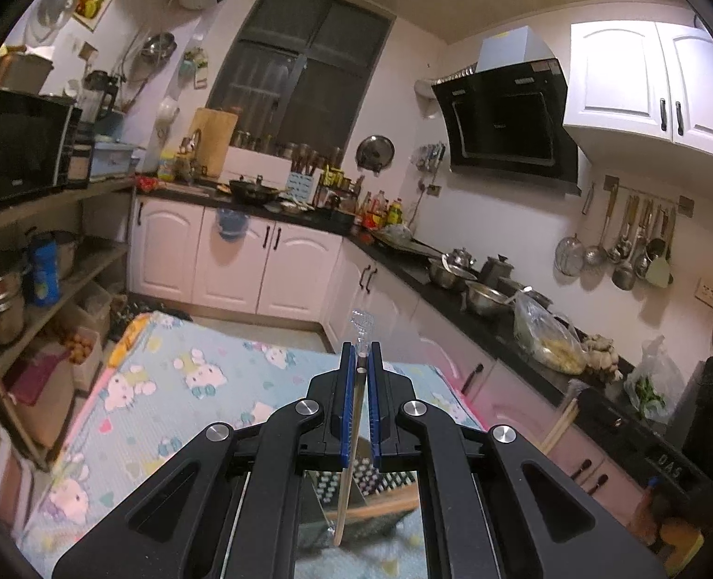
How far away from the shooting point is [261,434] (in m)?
0.065

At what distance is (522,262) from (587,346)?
0.633 metres

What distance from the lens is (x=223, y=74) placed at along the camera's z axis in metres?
1.509

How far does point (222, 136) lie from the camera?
1606 mm

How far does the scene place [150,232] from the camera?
4.083 ft

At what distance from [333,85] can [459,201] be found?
1.346 meters

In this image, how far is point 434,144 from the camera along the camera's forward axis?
1.897 meters

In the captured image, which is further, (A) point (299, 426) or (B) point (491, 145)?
(B) point (491, 145)

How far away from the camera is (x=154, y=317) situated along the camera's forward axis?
52.3 centimetres

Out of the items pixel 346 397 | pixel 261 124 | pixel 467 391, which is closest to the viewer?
pixel 346 397

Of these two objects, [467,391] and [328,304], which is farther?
[328,304]

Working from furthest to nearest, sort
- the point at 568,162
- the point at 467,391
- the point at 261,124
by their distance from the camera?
1. the point at 261,124
2. the point at 568,162
3. the point at 467,391

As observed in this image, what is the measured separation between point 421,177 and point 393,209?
332 mm

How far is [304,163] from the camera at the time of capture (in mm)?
1943

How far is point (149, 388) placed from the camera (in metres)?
0.374

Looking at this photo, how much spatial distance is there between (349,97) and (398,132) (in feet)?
1.584

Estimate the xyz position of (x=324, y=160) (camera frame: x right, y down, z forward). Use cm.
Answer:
(-24.4, -96.5, 199.5)

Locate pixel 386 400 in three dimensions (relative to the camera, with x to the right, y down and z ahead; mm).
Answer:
(9, 34, 82)

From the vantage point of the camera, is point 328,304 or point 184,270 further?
point 328,304

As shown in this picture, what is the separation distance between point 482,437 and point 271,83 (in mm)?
2419

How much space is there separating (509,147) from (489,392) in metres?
1.134

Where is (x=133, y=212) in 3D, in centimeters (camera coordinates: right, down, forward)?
(-119.3, -40.4, 114.9)

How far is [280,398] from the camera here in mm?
492
